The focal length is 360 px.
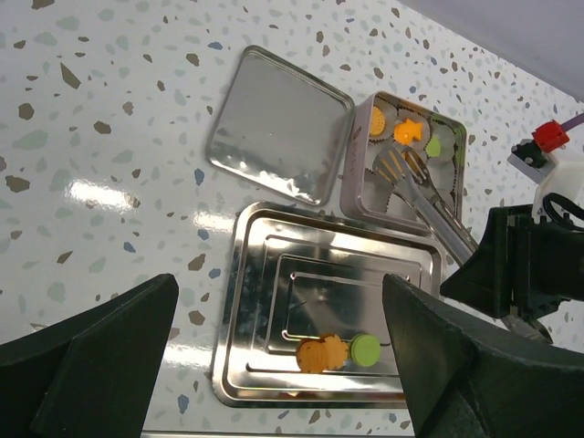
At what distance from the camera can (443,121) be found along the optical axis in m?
0.57

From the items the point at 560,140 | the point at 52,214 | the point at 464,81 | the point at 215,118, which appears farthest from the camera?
the point at 464,81

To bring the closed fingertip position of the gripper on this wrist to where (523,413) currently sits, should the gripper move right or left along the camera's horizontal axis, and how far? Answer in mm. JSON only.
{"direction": "right", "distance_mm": 46}

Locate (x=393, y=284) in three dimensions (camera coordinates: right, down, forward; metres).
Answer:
(0.035, 0.023, 0.131)

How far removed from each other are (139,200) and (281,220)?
18.0 cm

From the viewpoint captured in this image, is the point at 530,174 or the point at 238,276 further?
the point at 238,276

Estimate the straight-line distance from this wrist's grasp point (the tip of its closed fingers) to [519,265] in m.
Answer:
0.25

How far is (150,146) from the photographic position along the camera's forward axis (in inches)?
17.02

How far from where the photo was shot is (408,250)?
561 millimetres

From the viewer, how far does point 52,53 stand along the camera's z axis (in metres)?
0.40

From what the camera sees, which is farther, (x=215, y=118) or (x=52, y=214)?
(x=215, y=118)

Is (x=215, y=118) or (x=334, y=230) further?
(x=334, y=230)

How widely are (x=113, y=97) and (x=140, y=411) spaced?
412mm

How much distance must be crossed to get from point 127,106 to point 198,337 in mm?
293

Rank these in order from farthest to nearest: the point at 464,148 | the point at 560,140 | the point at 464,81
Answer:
the point at 464,81 > the point at 464,148 > the point at 560,140

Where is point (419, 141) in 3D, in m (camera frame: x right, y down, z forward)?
(0.194, -0.128, 0.568)

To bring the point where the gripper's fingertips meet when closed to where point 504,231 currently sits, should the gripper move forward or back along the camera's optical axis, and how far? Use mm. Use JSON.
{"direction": "forward", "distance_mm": 157}

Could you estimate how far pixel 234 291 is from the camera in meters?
0.44

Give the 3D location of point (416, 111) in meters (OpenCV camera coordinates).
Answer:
(0.187, -0.174, 0.558)

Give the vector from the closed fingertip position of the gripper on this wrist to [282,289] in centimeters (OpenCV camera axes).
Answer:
(-1.2, 6.6, 32.7)

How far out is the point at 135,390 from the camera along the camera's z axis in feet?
0.35

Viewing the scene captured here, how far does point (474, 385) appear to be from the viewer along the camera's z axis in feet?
0.24

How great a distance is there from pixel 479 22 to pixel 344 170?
422mm

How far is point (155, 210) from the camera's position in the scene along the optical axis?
16.80 inches

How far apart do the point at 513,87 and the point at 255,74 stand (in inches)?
21.32

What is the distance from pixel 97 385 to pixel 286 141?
44.4cm

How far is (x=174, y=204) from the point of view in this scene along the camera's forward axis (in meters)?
0.44
